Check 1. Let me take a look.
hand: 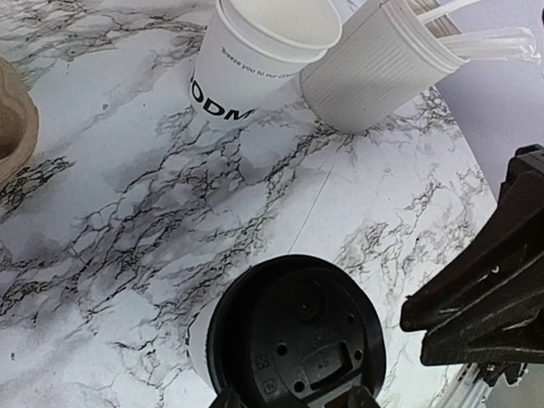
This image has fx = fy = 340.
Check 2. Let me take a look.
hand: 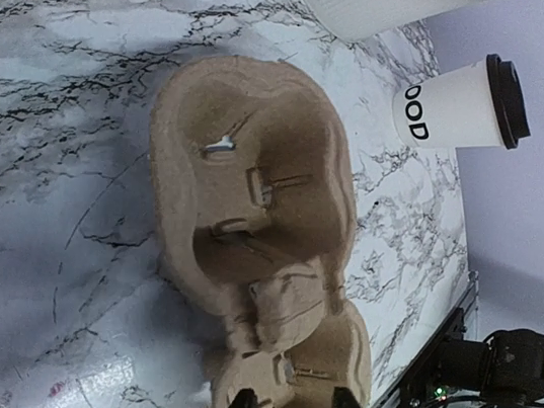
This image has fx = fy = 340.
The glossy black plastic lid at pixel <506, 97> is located 271 mm from the end effector's fingertips.
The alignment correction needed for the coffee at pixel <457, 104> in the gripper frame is 142 mm right and 73 mm up.
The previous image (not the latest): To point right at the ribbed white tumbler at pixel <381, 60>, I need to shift 78 mm right and 105 mm up.
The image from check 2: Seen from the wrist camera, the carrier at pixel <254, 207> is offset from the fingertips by 20 mm left.
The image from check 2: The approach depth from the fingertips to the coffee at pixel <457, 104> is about 217 mm.
